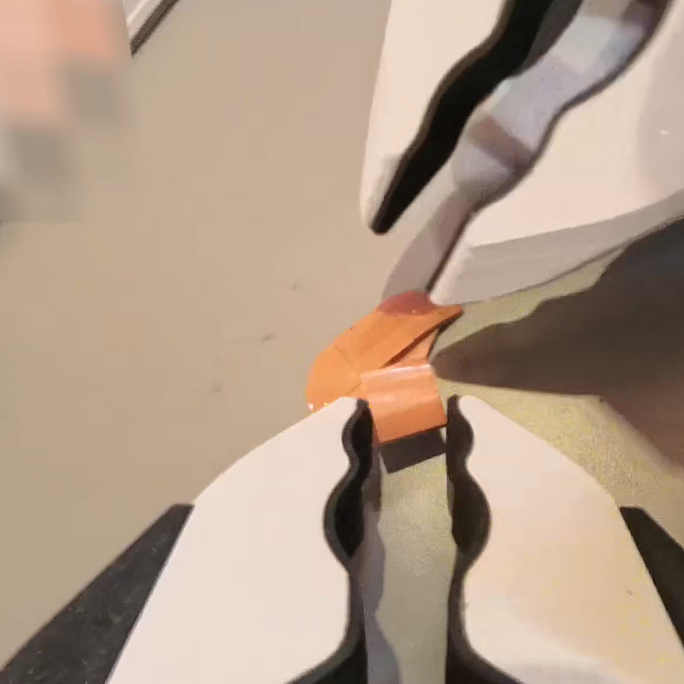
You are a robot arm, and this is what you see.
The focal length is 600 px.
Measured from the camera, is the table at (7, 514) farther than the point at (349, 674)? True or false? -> true
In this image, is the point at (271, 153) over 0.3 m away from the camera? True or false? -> false
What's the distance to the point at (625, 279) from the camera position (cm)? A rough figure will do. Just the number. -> 15
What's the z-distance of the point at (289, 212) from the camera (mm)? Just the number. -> 183
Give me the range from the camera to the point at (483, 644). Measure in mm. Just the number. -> 65
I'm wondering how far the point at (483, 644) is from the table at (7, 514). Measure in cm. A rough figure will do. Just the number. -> 14
